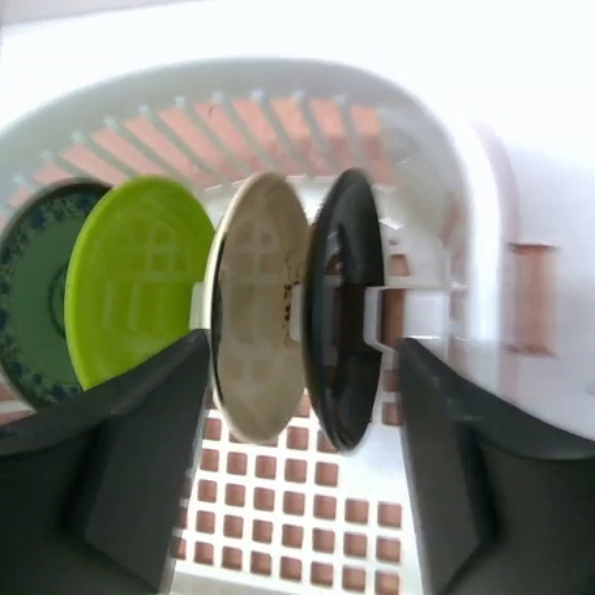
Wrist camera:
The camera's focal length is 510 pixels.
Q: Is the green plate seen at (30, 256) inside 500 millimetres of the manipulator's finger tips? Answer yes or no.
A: Yes.
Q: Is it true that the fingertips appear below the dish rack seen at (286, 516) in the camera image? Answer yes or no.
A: No.
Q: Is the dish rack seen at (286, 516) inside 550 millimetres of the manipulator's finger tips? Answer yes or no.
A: Yes.
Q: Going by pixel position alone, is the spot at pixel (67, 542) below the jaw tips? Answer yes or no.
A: Yes.
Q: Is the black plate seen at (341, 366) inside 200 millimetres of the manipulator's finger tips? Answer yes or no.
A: Yes.
